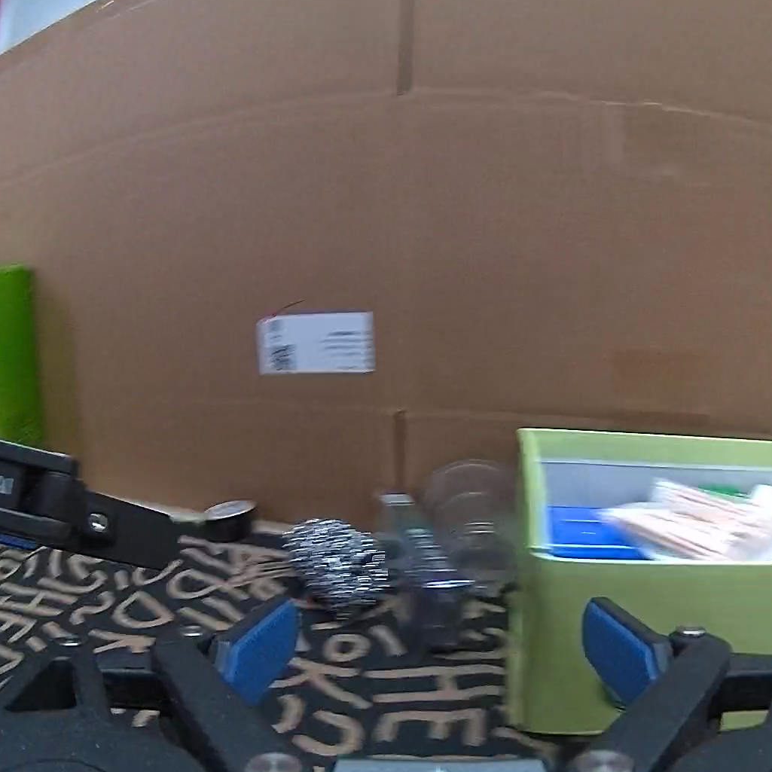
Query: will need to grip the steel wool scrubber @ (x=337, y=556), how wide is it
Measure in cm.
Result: I'd say 5.0 cm.
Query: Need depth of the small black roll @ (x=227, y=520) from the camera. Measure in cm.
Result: About 38.5 cm from the camera.
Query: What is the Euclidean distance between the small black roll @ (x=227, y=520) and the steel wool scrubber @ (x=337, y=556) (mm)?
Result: Estimated: 128 mm.
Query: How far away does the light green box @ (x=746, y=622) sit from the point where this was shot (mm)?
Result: The light green box @ (x=746, y=622) sits about 193 mm away.
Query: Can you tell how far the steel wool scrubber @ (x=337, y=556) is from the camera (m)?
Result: 0.302 m from the camera.
